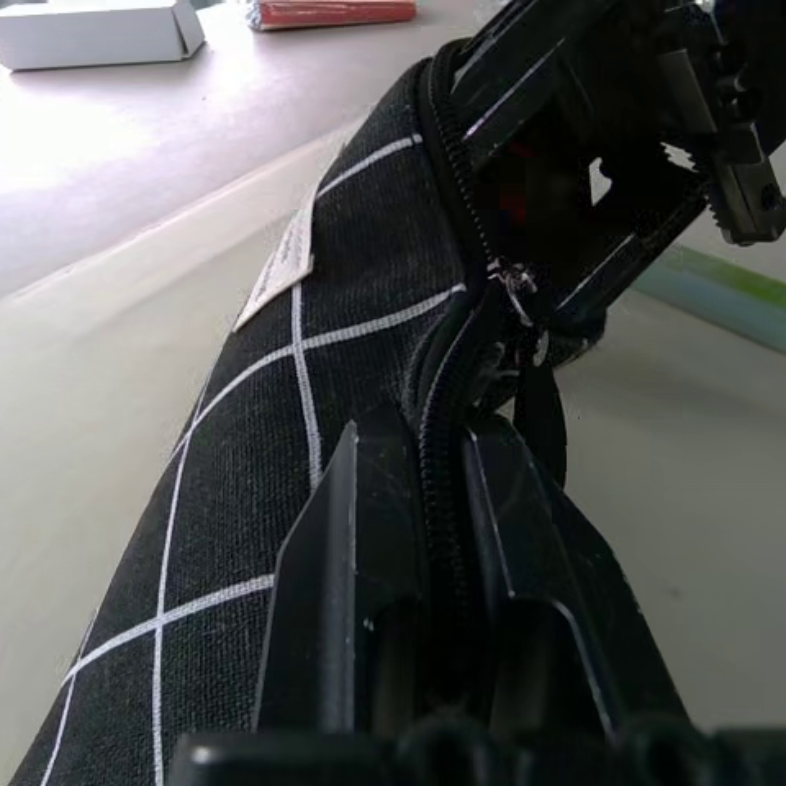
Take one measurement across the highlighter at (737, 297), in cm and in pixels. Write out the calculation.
Physical size ~ 2.4 cm
Opposite edges: (725, 329), (749, 269)
Size in the image = sqrt((749 - 725)**2 + (329 - 269)**2) = 65 px
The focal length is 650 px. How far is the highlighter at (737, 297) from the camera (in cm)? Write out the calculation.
Depth = focal length * physical size / size in the image = 650 * 2.4 / 65 = 24.0 cm
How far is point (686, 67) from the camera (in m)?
0.13
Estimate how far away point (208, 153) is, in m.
0.40
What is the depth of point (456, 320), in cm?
10.4
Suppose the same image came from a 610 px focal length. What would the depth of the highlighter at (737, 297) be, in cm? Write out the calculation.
Depth = focal length * physical size / size in the image = 610 * 2.4 / 65 = 22.5 cm
